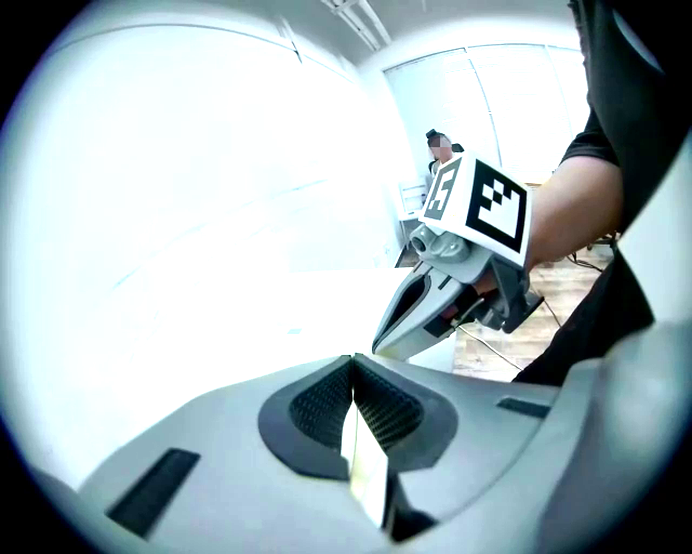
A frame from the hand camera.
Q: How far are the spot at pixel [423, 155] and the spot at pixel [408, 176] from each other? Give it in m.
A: distance from the spot at pixel [423, 155] to the spot at pixel [408, 176] is roughly 0.35 m
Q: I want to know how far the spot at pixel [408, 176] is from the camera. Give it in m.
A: The spot at pixel [408, 176] sits 1.95 m from the camera.
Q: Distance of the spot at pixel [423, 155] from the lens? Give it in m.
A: The spot at pixel [423, 155] is at a depth of 1.72 m.
